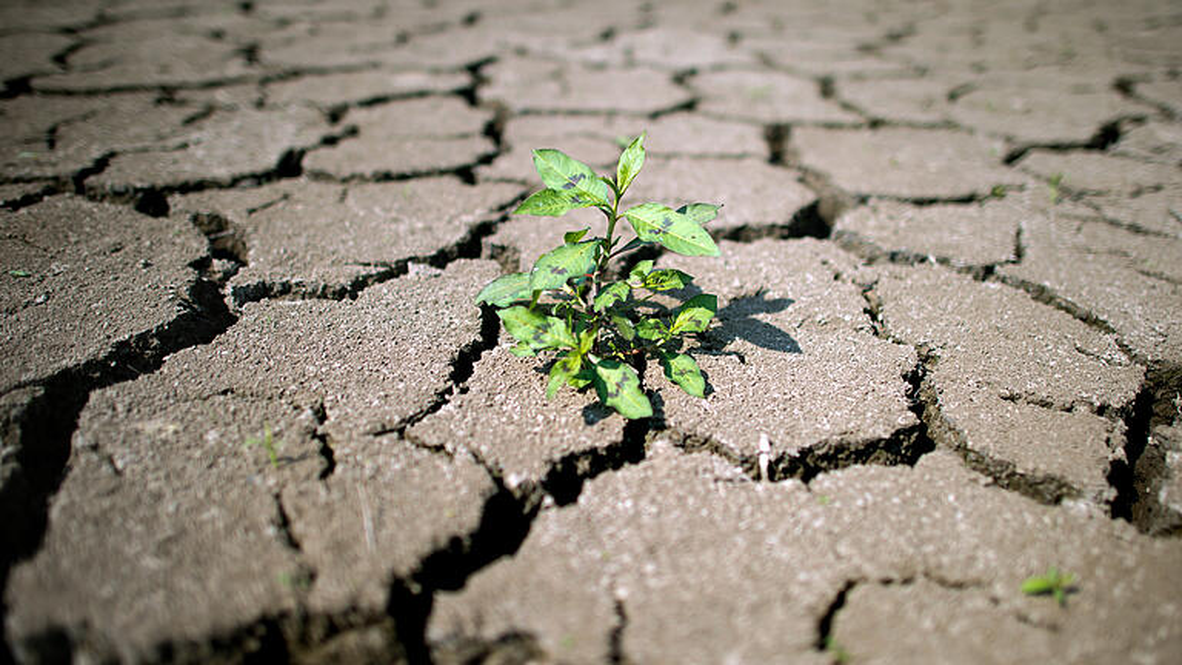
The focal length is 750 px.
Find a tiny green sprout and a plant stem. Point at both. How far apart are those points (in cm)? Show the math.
Tiny green sprout: at (605, 297), depth: about 38.5 cm
Plant stem: at (604, 254), depth: about 40.8 cm
Offset in the image plane: about 2.4 cm
Depth offset = 40.8 - 38.5 = 2.3 cm
Total distance = sqrt(offset in the image plane^2 + depth offset^2) = sqrt(2.4^2 + 2.3^2) = 3.3 cm
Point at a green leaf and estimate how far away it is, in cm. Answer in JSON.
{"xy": [670, 230], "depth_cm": 36.6}
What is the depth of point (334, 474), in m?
0.341
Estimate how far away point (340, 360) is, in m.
0.412
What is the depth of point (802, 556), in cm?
31.7
